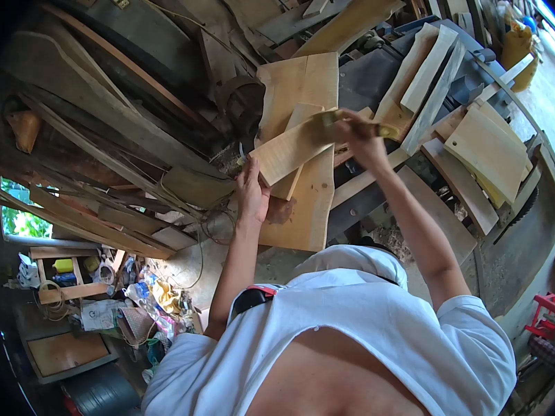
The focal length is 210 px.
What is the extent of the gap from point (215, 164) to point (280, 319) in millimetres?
1505

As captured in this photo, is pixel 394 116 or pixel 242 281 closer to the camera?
pixel 242 281

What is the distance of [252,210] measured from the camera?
0.383 meters

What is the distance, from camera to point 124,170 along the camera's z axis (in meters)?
1.024

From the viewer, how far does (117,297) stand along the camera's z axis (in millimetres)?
1752

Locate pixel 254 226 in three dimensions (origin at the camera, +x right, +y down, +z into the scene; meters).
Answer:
(-0.042, 0.033, 0.389)

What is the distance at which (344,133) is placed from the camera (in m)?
0.363

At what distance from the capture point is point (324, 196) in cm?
49.3

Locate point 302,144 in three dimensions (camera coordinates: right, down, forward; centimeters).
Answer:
(5.3, -13.7, 44.3)

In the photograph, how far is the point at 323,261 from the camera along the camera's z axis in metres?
0.405

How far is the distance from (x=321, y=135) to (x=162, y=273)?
188.1 cm

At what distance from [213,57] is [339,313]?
4.167 feet

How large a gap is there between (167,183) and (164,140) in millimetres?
295

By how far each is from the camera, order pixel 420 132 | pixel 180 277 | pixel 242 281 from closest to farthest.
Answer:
1. pixel 242 281
2. pixel 420 132
3. pixel 180 277

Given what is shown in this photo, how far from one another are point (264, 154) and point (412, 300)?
0.358 m

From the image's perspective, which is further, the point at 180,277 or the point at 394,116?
the point at 180,277

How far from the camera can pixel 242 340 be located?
18.1 centimetres

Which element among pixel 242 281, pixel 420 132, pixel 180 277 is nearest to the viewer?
pixel 242 281

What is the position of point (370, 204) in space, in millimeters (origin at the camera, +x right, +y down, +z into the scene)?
(232, -9, 497)

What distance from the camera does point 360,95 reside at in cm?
51.1

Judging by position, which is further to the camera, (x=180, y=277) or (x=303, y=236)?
(x=180, y=277)

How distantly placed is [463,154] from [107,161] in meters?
1.550

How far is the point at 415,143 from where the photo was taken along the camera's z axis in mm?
441
